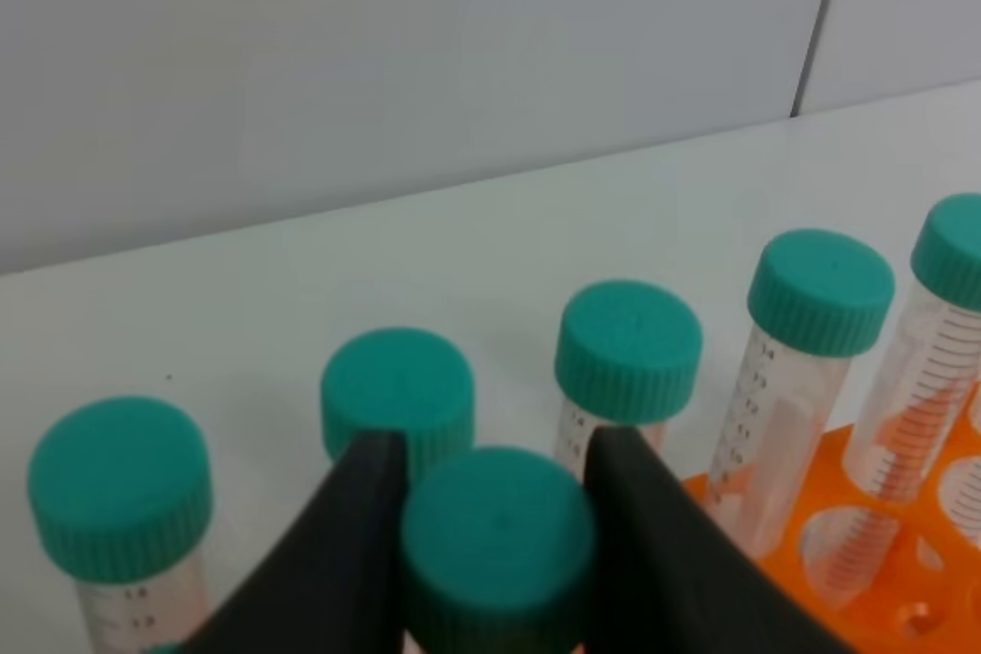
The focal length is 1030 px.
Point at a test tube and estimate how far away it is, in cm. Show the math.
Location: (496, 542)
Opposite edges: (402, 550), (595, 550)
Size in pixels = 595 - 402 = 193 px
Actual size: about 1.9 cm
Depth = focal length * actual size / size in pixels = 1030 * 1.9 / 193 = 10.1 cm
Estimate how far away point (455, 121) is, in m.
0.384
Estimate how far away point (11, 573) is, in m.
0.244
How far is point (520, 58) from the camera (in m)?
0.379
